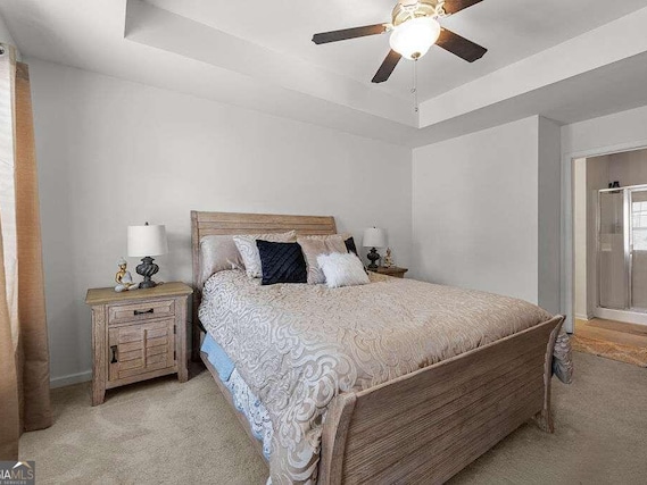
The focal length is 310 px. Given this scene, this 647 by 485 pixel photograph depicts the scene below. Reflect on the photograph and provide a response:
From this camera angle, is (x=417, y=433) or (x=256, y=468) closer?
(x=417, y=433)

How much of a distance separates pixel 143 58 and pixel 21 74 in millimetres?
759

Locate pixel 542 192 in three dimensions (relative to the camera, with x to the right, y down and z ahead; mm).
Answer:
(2432, -553, 3456)

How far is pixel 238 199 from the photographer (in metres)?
3.27

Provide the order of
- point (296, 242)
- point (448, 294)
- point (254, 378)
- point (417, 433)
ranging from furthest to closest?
point (296, 242), point (448, 294), point (254, 378), point (417, 433)

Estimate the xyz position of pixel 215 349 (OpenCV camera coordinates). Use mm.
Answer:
(-763, 756, 2226)

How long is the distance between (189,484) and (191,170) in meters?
2.46

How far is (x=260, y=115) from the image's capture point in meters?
3.39

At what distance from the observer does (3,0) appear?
70.4 inches

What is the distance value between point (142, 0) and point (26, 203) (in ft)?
5.10

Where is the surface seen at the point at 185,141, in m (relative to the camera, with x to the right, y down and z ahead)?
(-1.30, -0.96, 2.99)

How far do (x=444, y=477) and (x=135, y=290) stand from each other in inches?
93.5

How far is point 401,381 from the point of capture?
1.13 m

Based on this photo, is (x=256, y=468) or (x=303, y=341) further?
(x=256, y=468)

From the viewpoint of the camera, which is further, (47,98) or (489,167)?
(489,167)

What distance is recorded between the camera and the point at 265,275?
2.52 meters

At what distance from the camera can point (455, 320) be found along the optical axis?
1545 millimetres

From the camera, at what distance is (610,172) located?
4.71 metres

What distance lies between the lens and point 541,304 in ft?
11.4

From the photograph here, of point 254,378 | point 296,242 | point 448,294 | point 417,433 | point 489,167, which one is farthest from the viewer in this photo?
point 489,167

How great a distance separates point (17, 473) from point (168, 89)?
285 centimetres

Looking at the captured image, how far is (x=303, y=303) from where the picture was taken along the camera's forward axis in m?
1.87

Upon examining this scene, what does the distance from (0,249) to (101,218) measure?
1.49m
